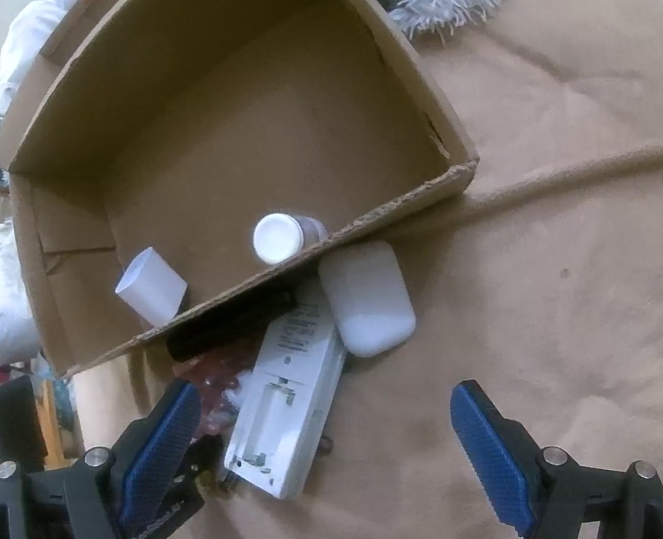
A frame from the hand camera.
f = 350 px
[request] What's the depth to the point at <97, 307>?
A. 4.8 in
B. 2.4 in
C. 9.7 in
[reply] C
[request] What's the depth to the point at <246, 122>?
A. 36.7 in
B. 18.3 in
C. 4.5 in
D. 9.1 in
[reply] D
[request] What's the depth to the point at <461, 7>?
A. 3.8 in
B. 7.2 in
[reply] B
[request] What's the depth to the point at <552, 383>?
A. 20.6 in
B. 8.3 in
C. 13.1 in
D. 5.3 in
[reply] D
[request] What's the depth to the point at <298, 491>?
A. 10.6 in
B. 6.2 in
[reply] B
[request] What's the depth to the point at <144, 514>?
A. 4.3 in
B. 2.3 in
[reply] B
